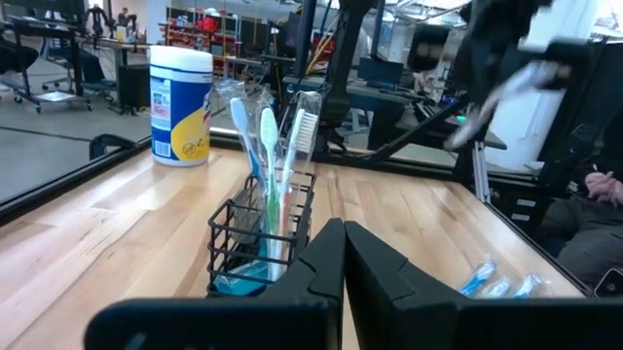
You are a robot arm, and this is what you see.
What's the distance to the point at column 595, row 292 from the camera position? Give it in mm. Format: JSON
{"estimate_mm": 409}

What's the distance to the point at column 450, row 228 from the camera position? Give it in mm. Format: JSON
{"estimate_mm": 529}

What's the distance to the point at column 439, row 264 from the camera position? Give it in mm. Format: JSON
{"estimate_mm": 424}

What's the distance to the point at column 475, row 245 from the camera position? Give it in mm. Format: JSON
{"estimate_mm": 489}

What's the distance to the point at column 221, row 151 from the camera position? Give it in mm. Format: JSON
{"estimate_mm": 712}

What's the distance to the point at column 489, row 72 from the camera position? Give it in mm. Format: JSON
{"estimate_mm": 346}

